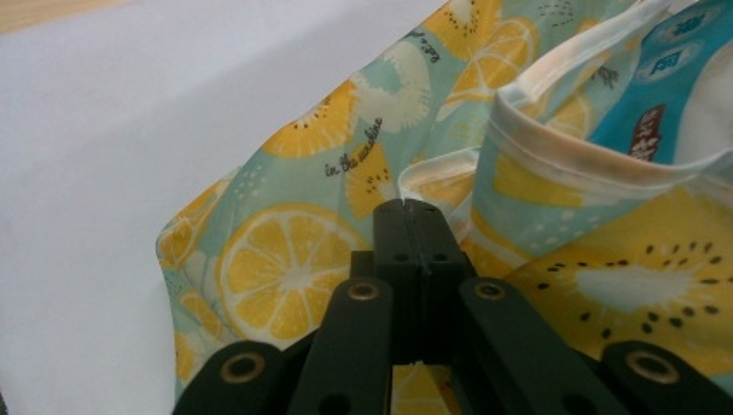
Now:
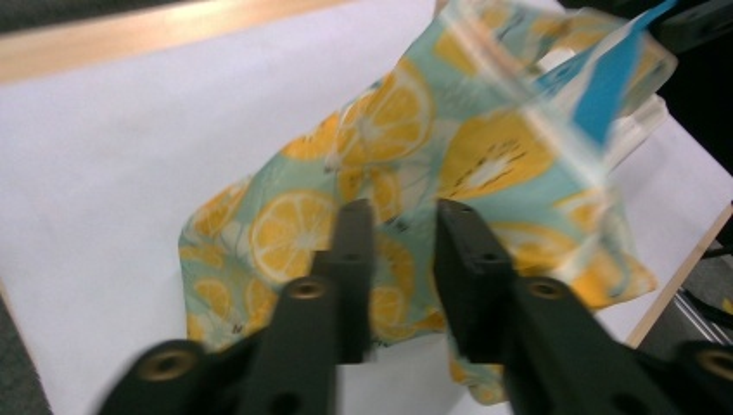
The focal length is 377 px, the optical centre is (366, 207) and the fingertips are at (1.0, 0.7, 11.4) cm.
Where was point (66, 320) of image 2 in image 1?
[36, 341]
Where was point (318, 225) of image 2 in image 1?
[316, 255]
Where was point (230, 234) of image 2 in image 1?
[195, 267]
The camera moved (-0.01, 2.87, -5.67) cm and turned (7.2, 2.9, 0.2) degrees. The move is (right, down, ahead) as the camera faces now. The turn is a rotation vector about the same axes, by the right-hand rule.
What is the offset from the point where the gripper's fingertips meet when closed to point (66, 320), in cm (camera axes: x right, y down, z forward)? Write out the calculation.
Same point in image 1: (36, 341)
Lens distortion: small
Without the rotation = (36, 341) rotated by (-7.2, -2.9, -0.2) degrees = (-19, 407)
Parallax in y = 407 - 320 = 87 px
Pixels from centre = 407 - 207 = 200 px
Depth = (focal length * move down - pixels from centre * move ahead) / parallax = (377 * 2.87 - 200 * (-5.67)) / 87 = (1081.99 - (-1134)) / 87 = 2215.99 / 87 = 25.5 cm
Right of the camera: about -20.6 cm
Down from the camera: about 7.7 cm
Offset = (right, down, depth) - fingertips = (-20.6, 7.7, 25.5) - (1.0, 0.7, 11.4) = (-21.6, 7.0, 14.1) cm
Between the fingers? no
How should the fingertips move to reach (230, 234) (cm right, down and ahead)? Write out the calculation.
Same point in image 1: (195, 267)
Lens distortion: small
Without the rotation = (195, 267) rotated by (-7.2, -2.9, -0.2) degrees = (166, 320)
Parallax in y = 320 - 234 = 86 px
Pixels from centre = 320 - 207 = 113 px
Depth = (focal length * move down - pixels from centre * move ahead) / parallax = (377 * 2.87 - 113 * (-5.67)) / 86 = (1081.99 - (-640.71)) / 86 = 1722.7 / 86 = 20.0 cm
Right of the camera = (x - centre x) * depth / focal length = (230 - 366) * 20.0 / 377 = -7.2 cm
Down from the camera = (y - centre y) * depth / focal length = (234 - 207) * 20.0 / 377 = 1.4 cm
Offset = (right, down, depth) - fingertips = (-7.2, 1.4, 20.0) - (1.0, 0.7, 11.4) = (-8.2, 0.7, 8.6) cm
Between the fingers? no
